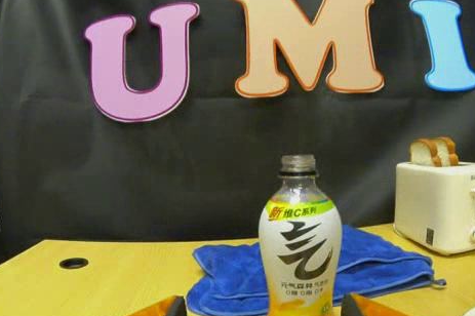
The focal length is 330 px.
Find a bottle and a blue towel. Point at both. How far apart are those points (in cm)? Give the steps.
Bottle: pixel (300, 226), depth ≈ 21.8 cm
Blue towel: pixel (382, 270), depth ≈ 38.9 cm
Difference in the image plane ≈ 17.5 cm
Depth difference = 38.9 - 21.8 = 17.1 cm
Total distance = sqrt(difference in the image plane^2 + depth difference^2) = sqrt(17.5^2 + 17.1^2) = 24.5 cm
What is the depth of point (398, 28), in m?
0.74
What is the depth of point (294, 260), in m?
0.22
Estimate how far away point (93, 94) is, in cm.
65.2
